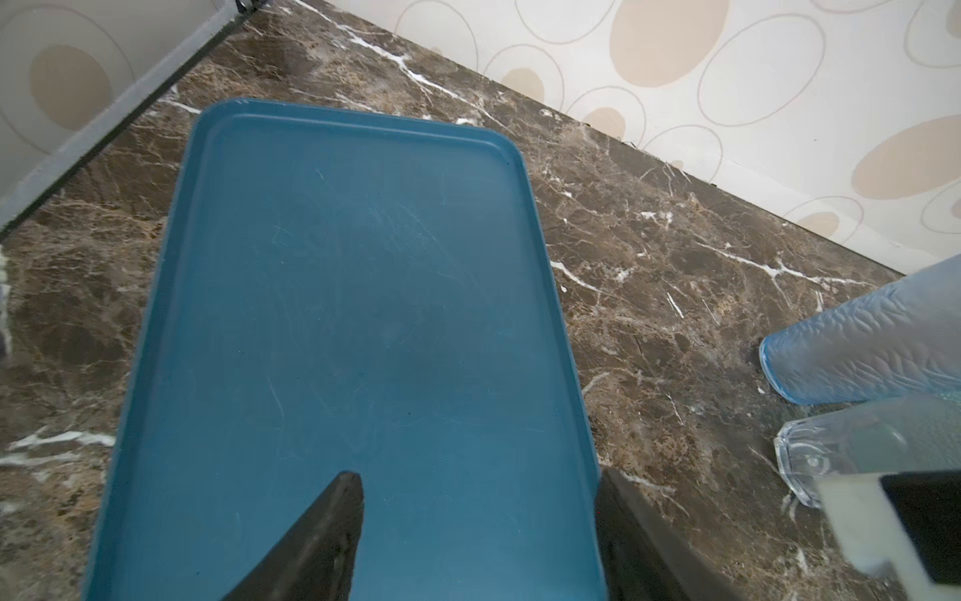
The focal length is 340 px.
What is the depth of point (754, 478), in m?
0.277
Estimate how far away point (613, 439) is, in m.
0.257
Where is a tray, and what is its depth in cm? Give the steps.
Pixel: (355, 336)
Endpoints: (138, 350), (569, 350)
Size in pixels = 569 - 138 = 431 px
Physical size ≈ 27.8 cm
Depth = focal length · physical size / size in pixels = 340 · 27.8 / 431 = 21.9 cm
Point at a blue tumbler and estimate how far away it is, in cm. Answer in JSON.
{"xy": [852, 334], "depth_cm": 26.3}
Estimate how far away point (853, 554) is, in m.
0.126
